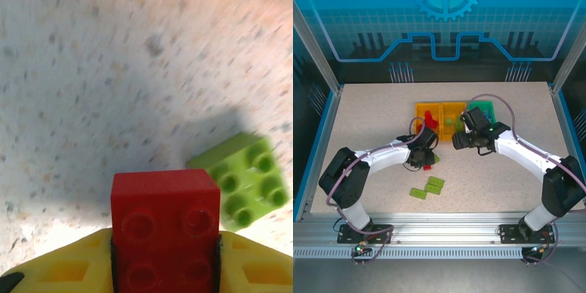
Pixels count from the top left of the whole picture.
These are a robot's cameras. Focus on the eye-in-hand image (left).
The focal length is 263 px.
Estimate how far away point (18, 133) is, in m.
0.105
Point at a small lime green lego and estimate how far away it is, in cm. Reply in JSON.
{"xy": [247, 180], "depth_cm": 10.5}
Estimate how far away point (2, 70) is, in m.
0.100
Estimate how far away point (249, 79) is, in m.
0.118
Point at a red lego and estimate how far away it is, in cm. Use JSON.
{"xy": [164, 232], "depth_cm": 7.7}
